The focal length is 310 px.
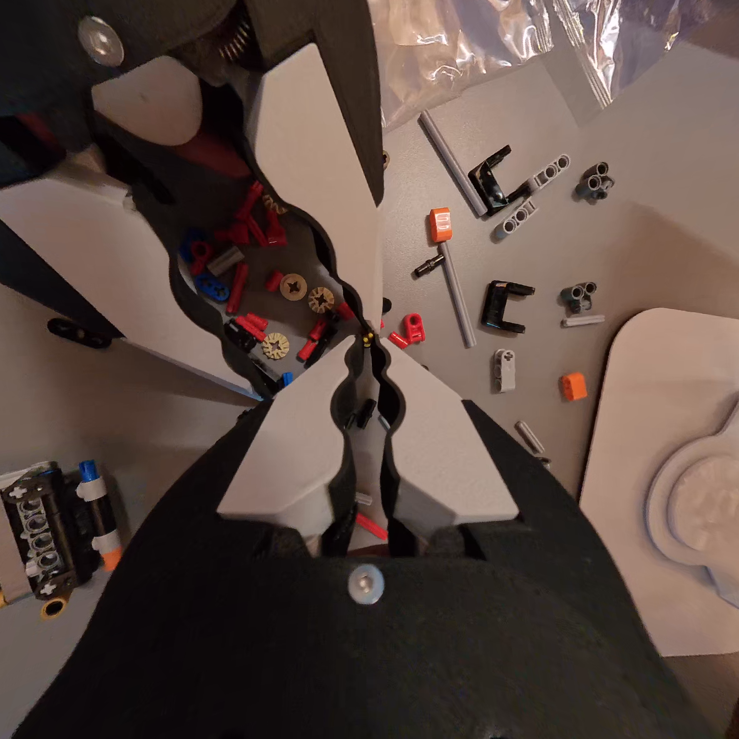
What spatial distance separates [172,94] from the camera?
0.259 ft

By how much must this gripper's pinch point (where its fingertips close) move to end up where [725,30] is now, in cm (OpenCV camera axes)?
(19.0, -16.6, 1.3)

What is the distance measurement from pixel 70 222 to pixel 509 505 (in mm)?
115

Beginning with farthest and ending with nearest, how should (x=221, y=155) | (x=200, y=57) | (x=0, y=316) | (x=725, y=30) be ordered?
(x=725, y=30)
(x=0, y=316)
(x=221, y=155)
(x=200, y=57)

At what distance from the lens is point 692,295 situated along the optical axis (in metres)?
0.184

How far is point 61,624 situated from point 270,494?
0.627 feet

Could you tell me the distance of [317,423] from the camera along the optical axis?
86 mm

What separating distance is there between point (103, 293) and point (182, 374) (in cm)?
7.6

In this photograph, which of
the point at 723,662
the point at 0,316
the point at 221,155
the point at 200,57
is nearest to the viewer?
the point at 200,57

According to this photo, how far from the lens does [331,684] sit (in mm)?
40

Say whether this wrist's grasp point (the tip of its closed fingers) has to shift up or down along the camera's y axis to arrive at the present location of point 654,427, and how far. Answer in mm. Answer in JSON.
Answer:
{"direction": "down", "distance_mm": 50}

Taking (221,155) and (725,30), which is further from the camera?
(725,30)

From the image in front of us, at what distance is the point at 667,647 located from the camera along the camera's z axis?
0.210m

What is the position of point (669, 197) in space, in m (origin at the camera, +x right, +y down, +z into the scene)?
(0.169, -0.097, 0.174)

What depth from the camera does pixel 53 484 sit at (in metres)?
0.122

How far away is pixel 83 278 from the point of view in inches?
3.07

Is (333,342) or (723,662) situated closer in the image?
(333,342)

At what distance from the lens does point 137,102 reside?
77 mm

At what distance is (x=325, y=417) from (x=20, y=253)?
0.079 metres

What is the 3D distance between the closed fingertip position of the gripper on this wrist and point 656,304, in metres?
0.172

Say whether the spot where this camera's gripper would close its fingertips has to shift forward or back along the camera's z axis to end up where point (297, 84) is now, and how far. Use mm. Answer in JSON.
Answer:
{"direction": "back", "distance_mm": 82}

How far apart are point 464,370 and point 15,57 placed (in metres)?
0.171

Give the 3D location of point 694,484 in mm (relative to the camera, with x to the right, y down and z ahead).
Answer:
(195, 69, 186)

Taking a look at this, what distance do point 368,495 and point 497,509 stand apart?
118mm

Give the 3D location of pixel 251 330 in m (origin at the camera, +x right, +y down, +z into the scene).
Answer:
(-0.056, -0.019, 0.148)

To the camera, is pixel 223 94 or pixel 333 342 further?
pixel 333 342

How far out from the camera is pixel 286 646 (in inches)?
1.69
